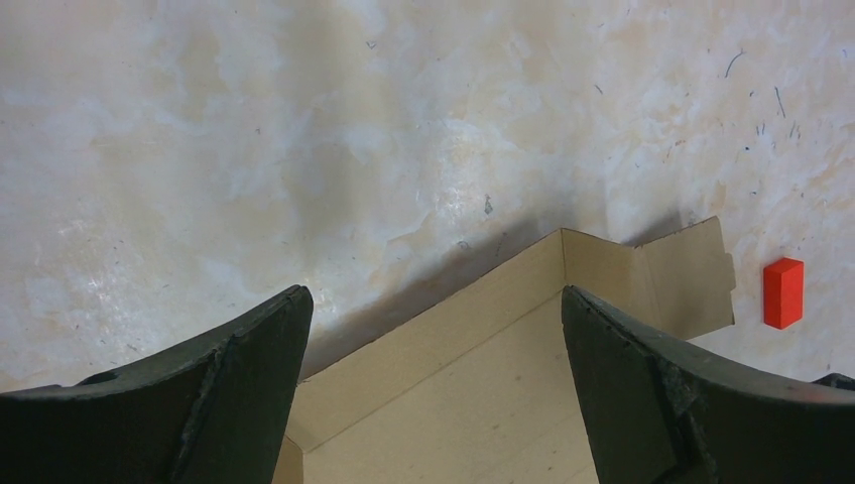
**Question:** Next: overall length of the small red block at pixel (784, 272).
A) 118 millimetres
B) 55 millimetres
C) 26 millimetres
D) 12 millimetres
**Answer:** B

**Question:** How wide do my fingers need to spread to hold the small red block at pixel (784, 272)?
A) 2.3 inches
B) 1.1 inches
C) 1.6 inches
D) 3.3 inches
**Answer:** B

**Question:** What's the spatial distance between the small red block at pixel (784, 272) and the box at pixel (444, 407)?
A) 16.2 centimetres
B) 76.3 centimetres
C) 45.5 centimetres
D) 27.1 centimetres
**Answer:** D

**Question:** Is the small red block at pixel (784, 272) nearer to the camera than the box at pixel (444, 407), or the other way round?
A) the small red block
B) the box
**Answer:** B

